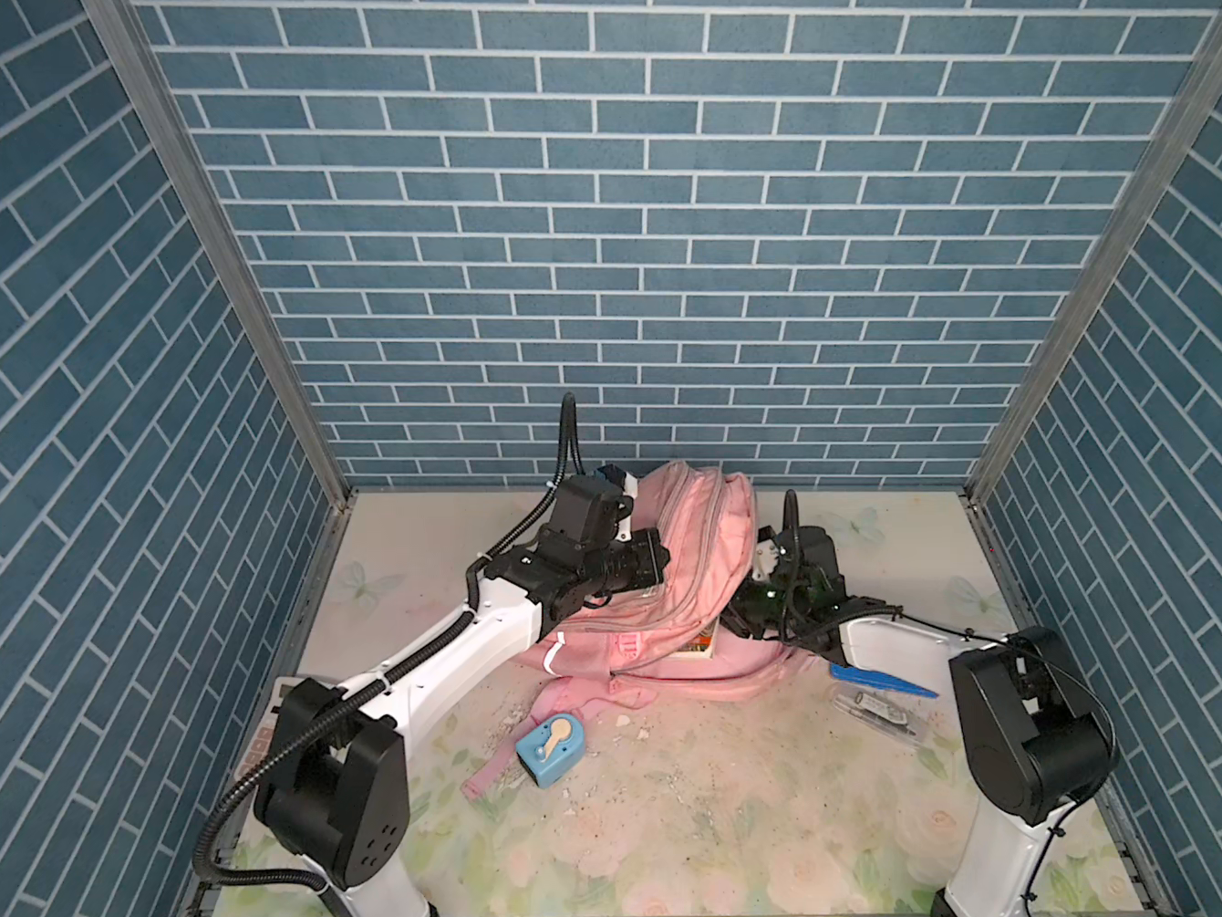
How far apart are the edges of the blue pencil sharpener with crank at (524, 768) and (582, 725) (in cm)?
8.8
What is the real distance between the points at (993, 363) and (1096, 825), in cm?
68.4
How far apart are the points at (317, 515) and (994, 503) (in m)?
1.241
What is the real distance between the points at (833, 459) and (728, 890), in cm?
75.3
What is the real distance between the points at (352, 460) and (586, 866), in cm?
82.3
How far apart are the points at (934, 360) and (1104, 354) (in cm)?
22.4
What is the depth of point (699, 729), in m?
0.942
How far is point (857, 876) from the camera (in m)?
0.820
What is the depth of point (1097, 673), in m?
0.964
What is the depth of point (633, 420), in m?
1.156
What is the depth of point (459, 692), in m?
0.538
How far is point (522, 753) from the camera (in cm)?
85.0
